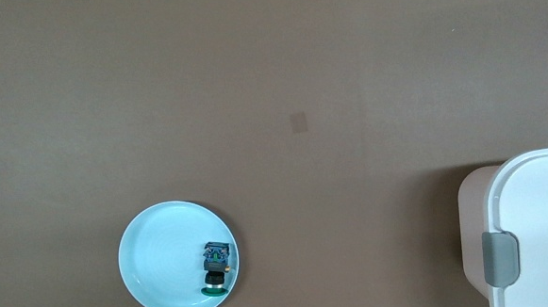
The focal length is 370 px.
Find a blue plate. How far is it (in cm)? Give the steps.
Location: (160, 259)
Endpoints: (119, 259), (238, 259)
Span in the image = 238 - 119 = 119 px
Physical span ≈ 18.2 cm
Depth = focal length · physical span / span in the image = 370 · 18.2 / 119 = 56.6 cm
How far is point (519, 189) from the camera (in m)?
0.410
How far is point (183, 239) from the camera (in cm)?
56.6
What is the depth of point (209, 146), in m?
0.552
